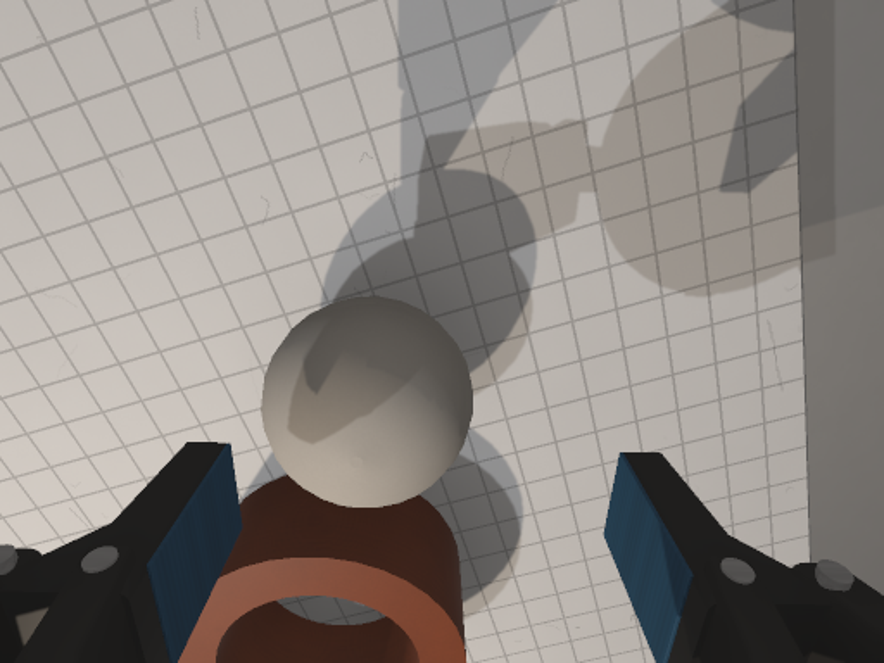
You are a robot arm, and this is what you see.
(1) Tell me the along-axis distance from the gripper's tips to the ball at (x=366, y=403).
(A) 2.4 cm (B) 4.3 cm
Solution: (A)
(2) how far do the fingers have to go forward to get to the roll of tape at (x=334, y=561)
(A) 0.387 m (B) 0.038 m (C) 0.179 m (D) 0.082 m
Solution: (B)
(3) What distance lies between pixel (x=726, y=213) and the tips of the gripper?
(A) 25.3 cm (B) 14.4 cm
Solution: (B)
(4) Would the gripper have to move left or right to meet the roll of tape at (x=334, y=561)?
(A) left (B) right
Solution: (A)
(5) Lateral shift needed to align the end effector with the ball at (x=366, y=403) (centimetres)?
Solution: 1.6 cm to the left
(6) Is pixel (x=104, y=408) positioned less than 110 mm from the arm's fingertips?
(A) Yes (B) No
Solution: (B)
